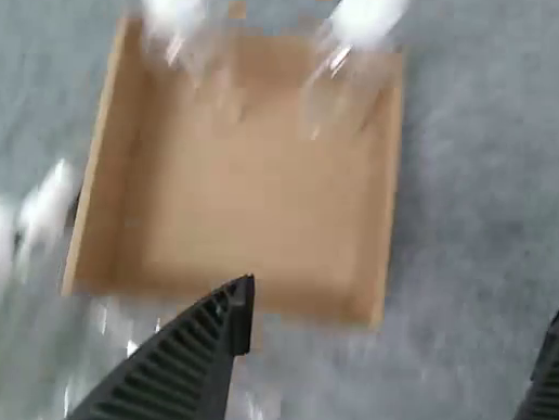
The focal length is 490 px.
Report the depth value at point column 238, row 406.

About 297 mm from the camera.

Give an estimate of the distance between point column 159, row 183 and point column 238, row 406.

Roughly 152 mm.

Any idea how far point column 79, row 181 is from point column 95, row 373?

roughly 122 mm

